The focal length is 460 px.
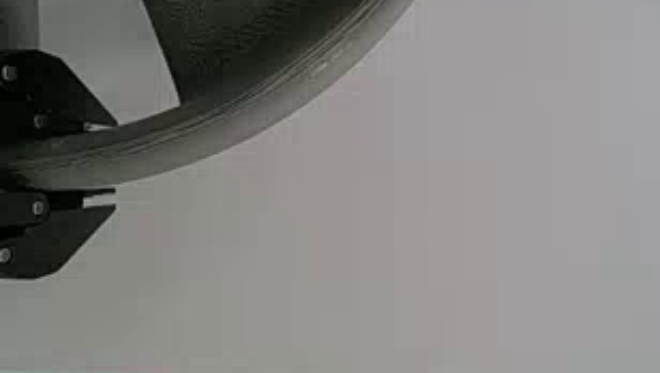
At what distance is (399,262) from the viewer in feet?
1.234

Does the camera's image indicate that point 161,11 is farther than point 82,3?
No

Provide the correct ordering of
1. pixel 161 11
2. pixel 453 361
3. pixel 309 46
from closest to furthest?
1. pixel 309 46
2. pixel 161 11
3. pixel 453 361

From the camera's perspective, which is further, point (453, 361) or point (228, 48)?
point (453, 361)

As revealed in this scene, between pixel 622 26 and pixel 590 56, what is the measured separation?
0.132 feet

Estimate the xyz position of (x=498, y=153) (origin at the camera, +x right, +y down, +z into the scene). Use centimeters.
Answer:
(13.7, -2.8, 38.6)

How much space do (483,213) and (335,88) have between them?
157 millimetres

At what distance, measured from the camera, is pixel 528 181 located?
0.390m

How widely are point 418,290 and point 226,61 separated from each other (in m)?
0.289

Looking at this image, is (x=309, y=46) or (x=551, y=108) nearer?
(x=309, y=46)

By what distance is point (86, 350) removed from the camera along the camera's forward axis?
344mm

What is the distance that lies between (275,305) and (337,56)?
0.279 meters

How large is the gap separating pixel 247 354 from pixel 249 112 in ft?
0.951

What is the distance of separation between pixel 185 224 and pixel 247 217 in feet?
0.157

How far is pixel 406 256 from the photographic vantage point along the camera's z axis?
1.236ft

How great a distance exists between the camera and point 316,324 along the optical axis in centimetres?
36.8

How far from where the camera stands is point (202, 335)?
356mm

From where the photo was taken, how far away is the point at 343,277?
1.215 ft

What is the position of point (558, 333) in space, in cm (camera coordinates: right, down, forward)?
(18.6, 12.0, 39.4)

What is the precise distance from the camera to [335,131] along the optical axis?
368 mm

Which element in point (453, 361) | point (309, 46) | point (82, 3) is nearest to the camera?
point (309, 46)

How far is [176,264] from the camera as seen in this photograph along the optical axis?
1.157ft

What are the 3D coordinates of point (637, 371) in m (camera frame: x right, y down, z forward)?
(0.254, 0.153, 0.404)
